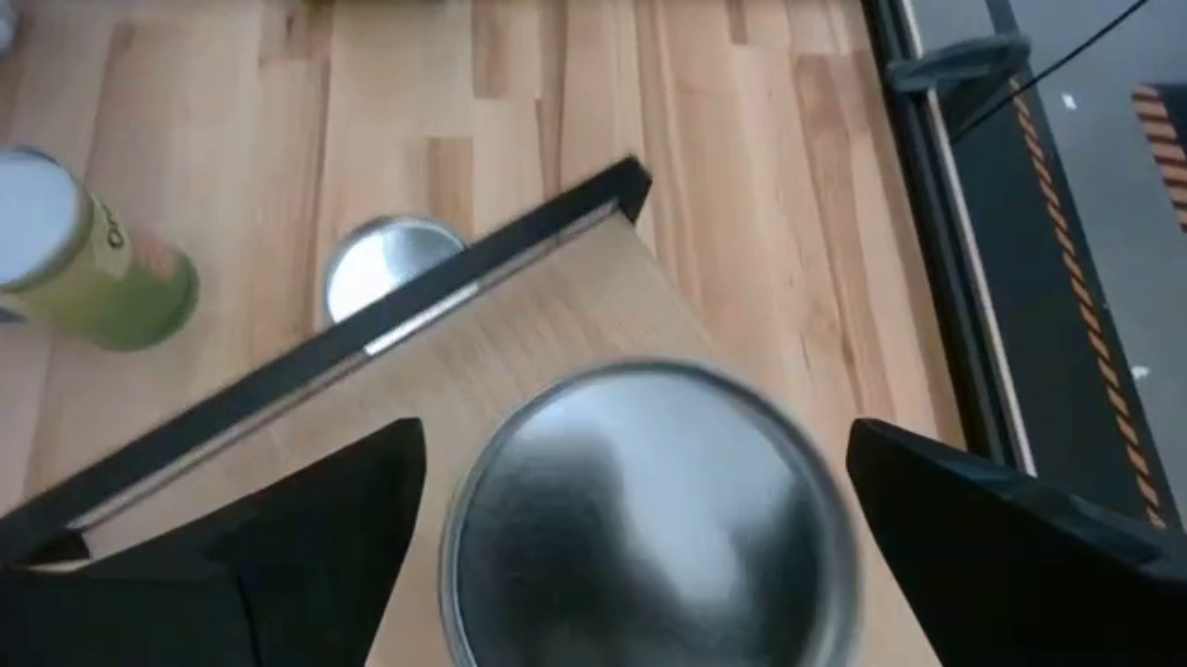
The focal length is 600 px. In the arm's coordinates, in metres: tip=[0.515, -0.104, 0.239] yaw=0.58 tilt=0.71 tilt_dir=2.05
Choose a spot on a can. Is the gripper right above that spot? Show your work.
Can: at (93, 278)
Spot straight below the gripper: (647, 438)
Offset right in the picture ~ -0.223 m
Offset up in the picture ~ 0.096 m
Picture right, in the arm's axes = (cos(yaw), sin(yaw)) = (cos(0.58), sin(0.58)) = (0.836, 0.548)
Picture up, in the arm's axes = (-sin(yaw), cos(yaw)) = (-0.548, 0.836)
Move = offset right * picture right + offset up * picture up = -0.223 * (0.836, 0.548) + 0.096 * (-0.548, 0.836) = (-0.239, -0.042) m
Goal = tip + move = (0.515, -0.104) + (-0.239, -0.042) = (0.276, -0.146) m
Length of the move = sqrt((-0.239)**2 + (-0.042)**2) = 0.243 m
Lined up (within 0.02 m)? 0.243 >= 0.02, so no
